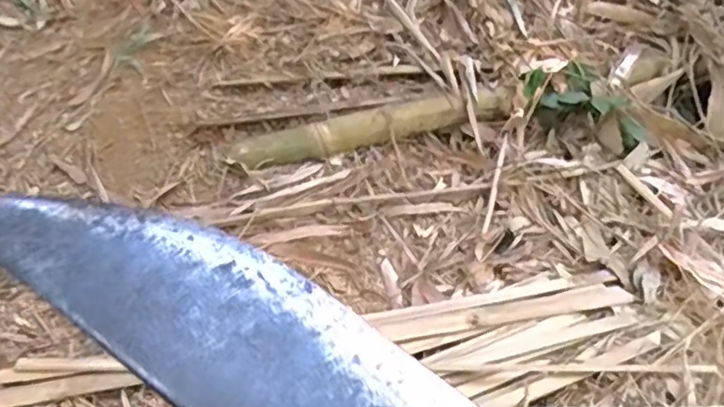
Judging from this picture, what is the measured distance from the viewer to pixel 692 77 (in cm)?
125.3

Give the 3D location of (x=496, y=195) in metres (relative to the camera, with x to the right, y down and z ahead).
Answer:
(0.237, -0.014, 1.097)

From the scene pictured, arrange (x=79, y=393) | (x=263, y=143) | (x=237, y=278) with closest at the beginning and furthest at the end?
1. (x=237, y=278)
2. (x=79, y=393)
3. (x=263, y=143)

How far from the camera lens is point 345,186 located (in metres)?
1.09

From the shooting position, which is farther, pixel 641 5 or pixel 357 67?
pixel 641 5

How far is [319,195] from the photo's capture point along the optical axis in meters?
1.07

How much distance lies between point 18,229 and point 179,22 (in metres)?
1.13

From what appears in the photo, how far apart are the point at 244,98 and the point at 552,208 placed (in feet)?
1.93

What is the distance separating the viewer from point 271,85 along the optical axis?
1130mm

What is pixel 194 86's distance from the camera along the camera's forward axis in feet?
3.61

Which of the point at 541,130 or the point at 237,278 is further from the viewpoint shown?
the point at 541,130

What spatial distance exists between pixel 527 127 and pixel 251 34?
1.815 ft

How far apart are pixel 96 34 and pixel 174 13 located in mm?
154

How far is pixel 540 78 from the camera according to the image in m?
1.19

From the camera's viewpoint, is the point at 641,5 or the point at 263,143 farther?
the point at 641,5

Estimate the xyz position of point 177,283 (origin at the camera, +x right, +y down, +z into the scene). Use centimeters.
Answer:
(-3.5, 1.5, 11.9)

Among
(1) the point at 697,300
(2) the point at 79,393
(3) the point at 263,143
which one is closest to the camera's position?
(2) the point at 79,393

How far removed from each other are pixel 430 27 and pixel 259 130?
16.57 inches

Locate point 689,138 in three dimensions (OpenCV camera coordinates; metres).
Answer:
(0.651, -0.129, 1.235)

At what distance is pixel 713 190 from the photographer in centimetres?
116.8

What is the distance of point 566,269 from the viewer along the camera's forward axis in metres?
1.02

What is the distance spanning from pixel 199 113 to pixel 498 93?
1.802 feet

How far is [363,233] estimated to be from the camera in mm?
1041
